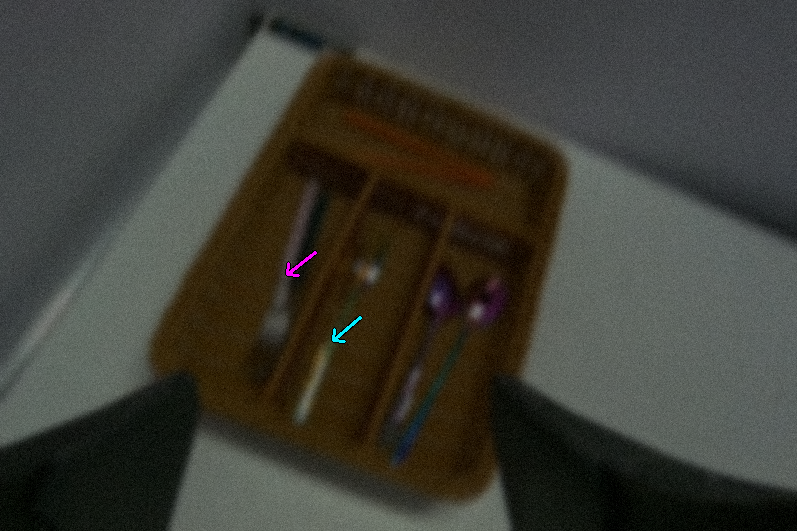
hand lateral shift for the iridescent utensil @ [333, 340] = left by 2.1 cm
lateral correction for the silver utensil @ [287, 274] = left by 6.4 cm
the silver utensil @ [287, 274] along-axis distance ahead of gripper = 26.9 cm
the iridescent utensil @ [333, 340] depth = 48.4 cm
